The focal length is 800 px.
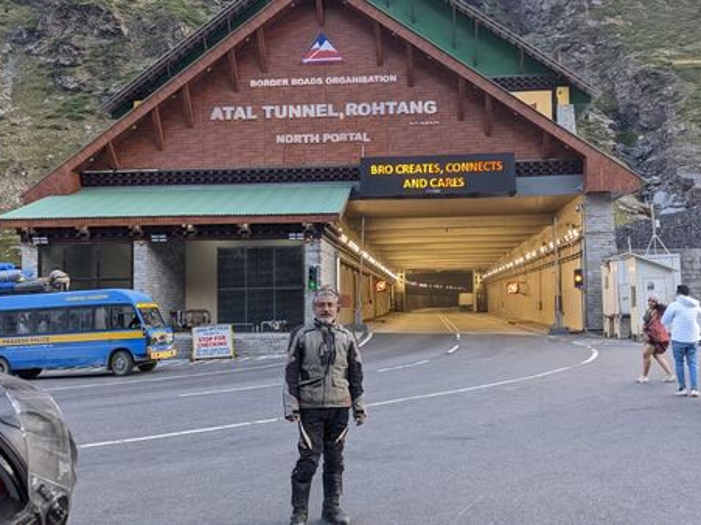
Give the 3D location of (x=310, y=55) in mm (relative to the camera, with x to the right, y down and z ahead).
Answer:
(-1711, -8804, 34114)

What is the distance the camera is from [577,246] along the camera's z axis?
33249mm

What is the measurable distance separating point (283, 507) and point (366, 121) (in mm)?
28169

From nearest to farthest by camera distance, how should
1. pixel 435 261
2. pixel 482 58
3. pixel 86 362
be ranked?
pixel 86 362 → pixel 482 58 → pixel 435 261

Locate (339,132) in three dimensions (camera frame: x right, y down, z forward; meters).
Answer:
(-0.45, -5.44, 33.68)

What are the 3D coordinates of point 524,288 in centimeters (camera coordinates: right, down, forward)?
(1080, 159, 4953)

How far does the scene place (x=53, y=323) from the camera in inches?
921

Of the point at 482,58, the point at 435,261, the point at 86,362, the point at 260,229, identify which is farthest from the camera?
the point at 435,261

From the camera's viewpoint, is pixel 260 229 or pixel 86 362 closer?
pixel 86 362

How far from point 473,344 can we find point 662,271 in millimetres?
7196

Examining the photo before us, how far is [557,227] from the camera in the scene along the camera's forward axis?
38892 mm

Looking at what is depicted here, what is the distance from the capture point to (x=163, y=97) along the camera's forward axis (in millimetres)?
33353

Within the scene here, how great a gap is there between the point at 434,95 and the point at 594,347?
524 inches

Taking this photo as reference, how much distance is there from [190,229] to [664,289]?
17204 mm

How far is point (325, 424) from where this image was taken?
6468 mm

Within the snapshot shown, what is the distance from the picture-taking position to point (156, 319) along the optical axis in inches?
953

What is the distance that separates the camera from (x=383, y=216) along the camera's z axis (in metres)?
38.8

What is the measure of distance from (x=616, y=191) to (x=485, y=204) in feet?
18.4

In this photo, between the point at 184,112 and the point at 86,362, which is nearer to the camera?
the point at 86,362

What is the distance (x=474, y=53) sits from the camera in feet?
129

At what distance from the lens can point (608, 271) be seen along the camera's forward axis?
30.6 meters

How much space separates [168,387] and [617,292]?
1801 cm

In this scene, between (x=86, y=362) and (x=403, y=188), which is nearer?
(x=86, y=362)
